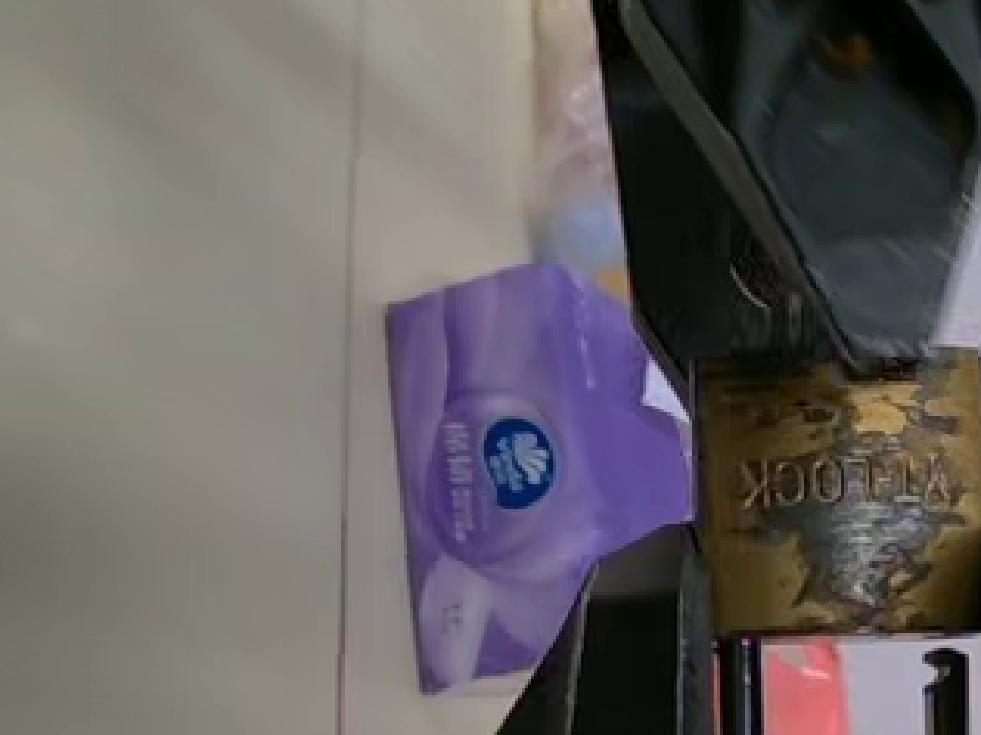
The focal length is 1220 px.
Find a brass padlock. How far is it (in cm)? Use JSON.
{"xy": [849, 513], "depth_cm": 9.6}
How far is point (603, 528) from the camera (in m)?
0.345
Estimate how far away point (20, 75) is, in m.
0.269
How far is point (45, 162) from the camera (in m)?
0.270
